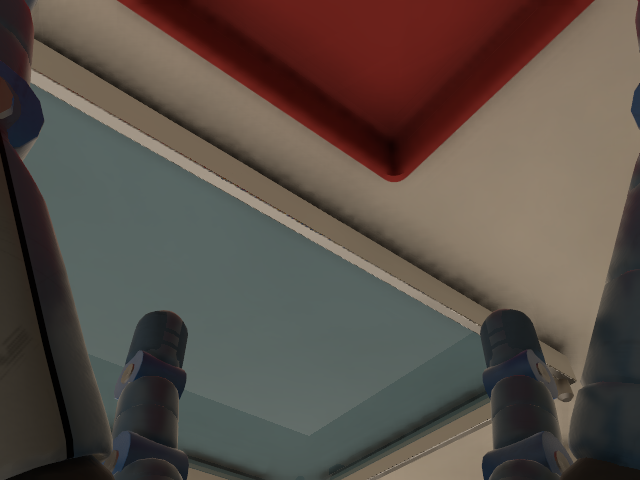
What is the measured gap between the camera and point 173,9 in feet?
1.072

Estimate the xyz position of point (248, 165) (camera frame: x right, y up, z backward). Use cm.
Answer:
(-6.3, 6.6, -44.2)

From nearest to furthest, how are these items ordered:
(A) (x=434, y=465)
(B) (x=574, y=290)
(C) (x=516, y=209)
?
(C) (x=516, y=209)
(B) (x=574, y=290)
(A) (x=434, y=465)

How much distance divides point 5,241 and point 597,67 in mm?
425

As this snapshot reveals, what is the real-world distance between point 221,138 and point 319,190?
9.9cm

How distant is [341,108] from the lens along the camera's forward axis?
397 millimetres

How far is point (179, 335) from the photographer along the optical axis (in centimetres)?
17.2

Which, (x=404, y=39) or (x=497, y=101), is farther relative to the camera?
(x=497, y=101)

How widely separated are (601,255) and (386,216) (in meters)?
0.226

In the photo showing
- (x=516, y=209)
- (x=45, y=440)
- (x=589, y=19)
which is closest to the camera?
(x=45, y=440)

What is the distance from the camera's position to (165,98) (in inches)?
15.75

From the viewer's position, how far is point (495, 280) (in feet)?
1.752

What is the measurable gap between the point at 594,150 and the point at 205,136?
1.082ft

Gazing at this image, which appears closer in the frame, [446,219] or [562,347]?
[446,219]

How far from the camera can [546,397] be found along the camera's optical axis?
0.143 m

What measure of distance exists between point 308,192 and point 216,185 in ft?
0.303

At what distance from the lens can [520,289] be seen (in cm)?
54.3

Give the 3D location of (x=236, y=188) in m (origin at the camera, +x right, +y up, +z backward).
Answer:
(-0.068, 0.042, -0.405)

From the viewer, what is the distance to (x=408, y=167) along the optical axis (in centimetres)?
38.1

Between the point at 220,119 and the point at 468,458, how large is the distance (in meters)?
0.690

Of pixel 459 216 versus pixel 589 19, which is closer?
pixel 589 19

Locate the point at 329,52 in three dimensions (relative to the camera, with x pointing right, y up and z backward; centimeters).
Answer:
(0.7, 13.8, -36.9)

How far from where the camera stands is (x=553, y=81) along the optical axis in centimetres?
38.5
